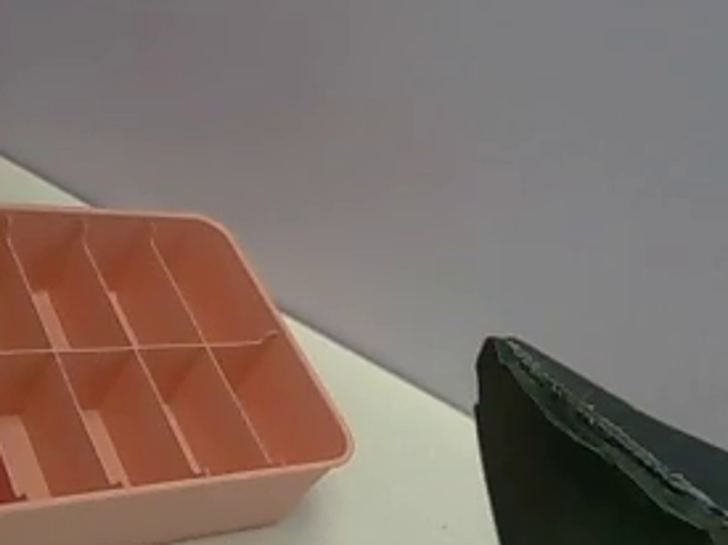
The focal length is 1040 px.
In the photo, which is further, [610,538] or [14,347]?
[14,347]

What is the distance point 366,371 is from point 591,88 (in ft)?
1.00

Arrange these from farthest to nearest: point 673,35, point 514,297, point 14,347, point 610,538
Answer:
1. point 514,297
2. point 673,35
3. point 14,347
4. point 610,538

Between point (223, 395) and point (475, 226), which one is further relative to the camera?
point (475, 226)

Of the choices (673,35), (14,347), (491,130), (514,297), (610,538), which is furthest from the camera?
(514,297)

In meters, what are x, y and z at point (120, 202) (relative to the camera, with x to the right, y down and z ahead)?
(-0.210, -0.060, 0.875)

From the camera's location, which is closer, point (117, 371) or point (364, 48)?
point (117, 371)

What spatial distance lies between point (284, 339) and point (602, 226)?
0.885ft

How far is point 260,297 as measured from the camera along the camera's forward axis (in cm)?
76.6

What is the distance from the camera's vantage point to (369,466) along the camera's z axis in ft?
2.70

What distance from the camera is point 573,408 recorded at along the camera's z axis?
0.12 metres

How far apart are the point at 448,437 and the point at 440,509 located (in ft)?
0.28

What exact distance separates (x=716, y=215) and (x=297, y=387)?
344 millimetres

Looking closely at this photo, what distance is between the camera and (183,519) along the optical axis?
63.3 cm

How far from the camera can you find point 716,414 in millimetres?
920

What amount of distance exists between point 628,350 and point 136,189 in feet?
1.42

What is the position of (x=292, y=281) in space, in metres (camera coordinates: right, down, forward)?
(-0.063, 0.008, 0.899)

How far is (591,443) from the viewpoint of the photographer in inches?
4.33

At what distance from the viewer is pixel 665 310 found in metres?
0.87

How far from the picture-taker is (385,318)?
0.91 meters

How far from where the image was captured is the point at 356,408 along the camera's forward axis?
865mm

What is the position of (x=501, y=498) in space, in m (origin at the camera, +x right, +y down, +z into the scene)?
(0.018, 0.030, 0.143)

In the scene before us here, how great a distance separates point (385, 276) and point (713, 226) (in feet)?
0.84
